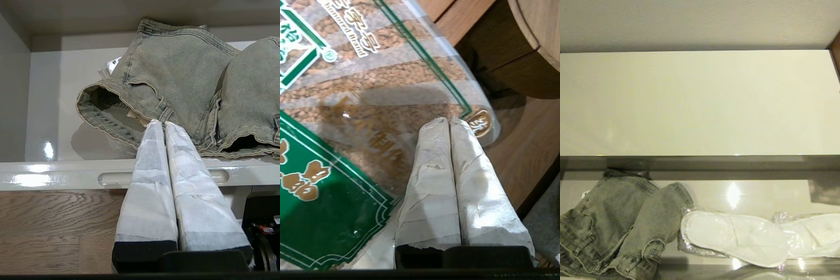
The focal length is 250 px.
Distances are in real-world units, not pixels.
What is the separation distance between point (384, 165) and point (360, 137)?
0.021 m

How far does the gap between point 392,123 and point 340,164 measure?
0.034m

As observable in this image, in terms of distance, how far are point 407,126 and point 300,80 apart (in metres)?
0.055

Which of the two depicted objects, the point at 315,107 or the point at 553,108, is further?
the point at 553,108

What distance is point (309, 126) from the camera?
0.386 feet

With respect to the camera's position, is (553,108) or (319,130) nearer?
(319,130)

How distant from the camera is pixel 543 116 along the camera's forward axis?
1022mm

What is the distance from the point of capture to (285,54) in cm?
11.2

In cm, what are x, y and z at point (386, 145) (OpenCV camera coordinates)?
(-1.7, 0.3, 13.2)

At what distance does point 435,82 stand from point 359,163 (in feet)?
0.194

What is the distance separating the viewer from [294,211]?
0.129m

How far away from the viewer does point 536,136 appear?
102.1 centimetres

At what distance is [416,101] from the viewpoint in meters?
0.133

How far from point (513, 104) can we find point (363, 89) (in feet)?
3.162

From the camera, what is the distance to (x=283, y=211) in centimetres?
12.7

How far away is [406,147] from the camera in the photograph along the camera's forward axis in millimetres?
136

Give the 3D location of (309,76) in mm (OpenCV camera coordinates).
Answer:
(-50, -29, 116)

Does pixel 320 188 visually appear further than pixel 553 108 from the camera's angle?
No

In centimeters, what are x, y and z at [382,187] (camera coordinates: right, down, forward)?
(-2.1, 2.7, 14.2)

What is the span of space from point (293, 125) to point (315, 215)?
0.050 m

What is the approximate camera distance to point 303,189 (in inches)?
4.99
